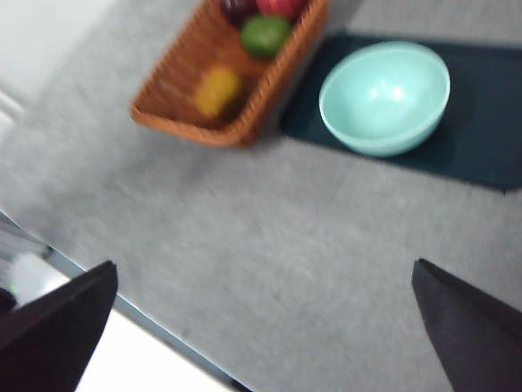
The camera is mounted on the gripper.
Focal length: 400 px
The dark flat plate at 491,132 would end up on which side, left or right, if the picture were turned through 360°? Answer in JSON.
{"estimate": "right"}
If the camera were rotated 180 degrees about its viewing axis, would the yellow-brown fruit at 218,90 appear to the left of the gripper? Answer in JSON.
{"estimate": "no"}
